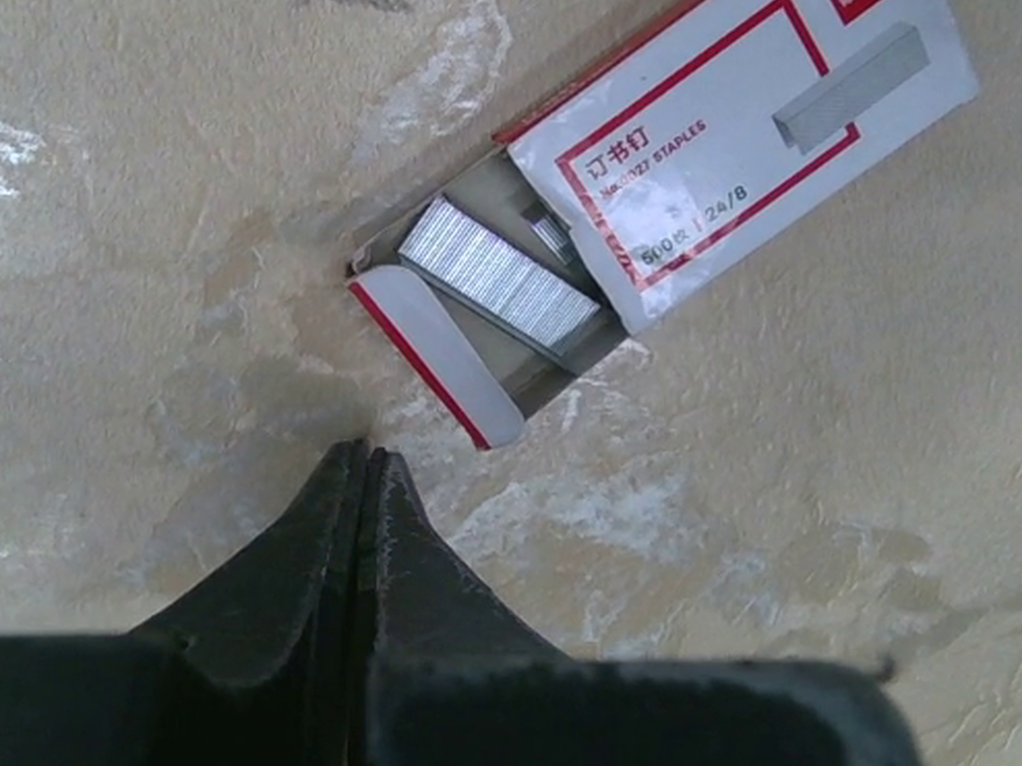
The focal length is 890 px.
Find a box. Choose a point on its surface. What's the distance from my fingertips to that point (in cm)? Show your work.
Where the fingertips would meet: at (367, 466), depth ≈ 14.8 cm
Box: at (793, 73), depth ≈ 13.7 cm
Ahead = object depth - fingertip depth = 13.7 - 14.8 = -1.1 cm
Right of the fingertips ≈ 6.6 cm
Down from the fingertips ≈ -6.2 cm
Total distance = √(ahead² + right² + down²) = √((-1.1)² + 6.6² + (-6.2)²) = 9.1 cm
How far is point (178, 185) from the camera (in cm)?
13.9
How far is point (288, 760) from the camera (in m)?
0.050
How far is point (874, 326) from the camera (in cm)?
16.5
